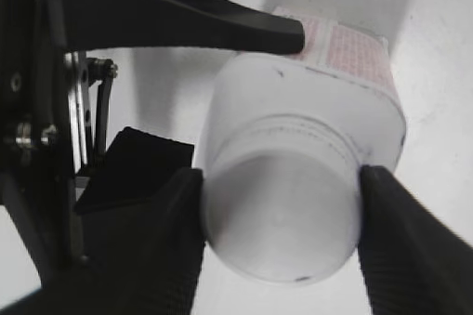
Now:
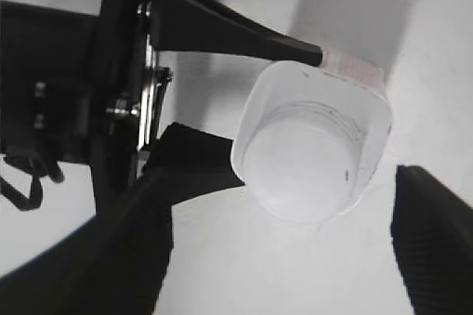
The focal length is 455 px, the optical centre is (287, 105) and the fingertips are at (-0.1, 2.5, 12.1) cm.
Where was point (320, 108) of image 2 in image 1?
[303, 123]
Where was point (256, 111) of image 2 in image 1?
[213, 132]
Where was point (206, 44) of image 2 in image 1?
[140, 37]
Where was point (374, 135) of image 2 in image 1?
[382, 152]
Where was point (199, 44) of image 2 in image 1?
[128, 38]
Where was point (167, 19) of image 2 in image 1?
[73, 9]
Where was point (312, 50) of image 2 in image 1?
[291, 31]
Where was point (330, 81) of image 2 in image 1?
[315, 79]
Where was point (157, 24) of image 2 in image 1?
[60, 17]
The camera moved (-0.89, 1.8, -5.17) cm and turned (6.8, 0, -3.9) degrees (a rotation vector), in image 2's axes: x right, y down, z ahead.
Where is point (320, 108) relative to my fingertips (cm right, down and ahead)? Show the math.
Same point in image 1: (303, 123)
Lens distortion: small
Corrected for the turn = (303, 123) rotated by (-6.8, 0, 3.9) degrees = (300, 179)
Disparity in y = 179 - 108 = 71 px
Pixels from centre = 179 - 105 = 74 px
Depth = (focal length * move down - pixels from centre * move ahead) / disparity = (455 * 1.8 - 74 * (-5.17)) / 71 = (819 - (-382.58)) / 71 = 1201.58 / 71 = 16.9 cm
Right of the camera = (x - centre x) * depth / focal length = (320 - 287) * 16.9 / 455 = 1.2 cm
Down from the camera = (y - centre y) * depth / focal length = (108 - 105) * 16.9 / 455 = 0.1 cm
Offset = (right, down, depth) - fingertips = (1.2, 0.1, 16.9) - (-0.1, 2.5, 12.1) = (1.3, -2.4, 4.8) cm
Is that point where the fingertips would close? no
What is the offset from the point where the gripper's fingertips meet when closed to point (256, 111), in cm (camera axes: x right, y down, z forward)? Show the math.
Same point in image 1: (213, 132)
Lens distortion: small
Corrected for the turn = (213, 132) rotated by (-6.8, 0, 3.9) degrees = (208, 182)
Disparity in y = 182 - 111 = 71 px
Pixels from centre = 182 - 105 = 77 px
Depth = (focal length * move down - pixels from centre * move ahead) / disparity = (455 * 1.8 - 77 * (-5.17)) / 71 = (819 - (-398.09)) / 71 = 1217.09 / 71 = 17.1 cm
Right of the camera = (x - centre x) * depth / focal length = (256 - 287) * 17.1 / 455 = -1.2 cm
Down from the camera = (y - centre y) * depth / focal length = (111 - 105) * 17.1 / 455 = 0.2 cm
Offset = (right, down, depth) - fingertips = (-1.2, 0.2, 17.1) - (-0.1, 2.5, 12.1) = (-1.1, -2.3, 5.0) cm
Is that point where the fingertips would close? no
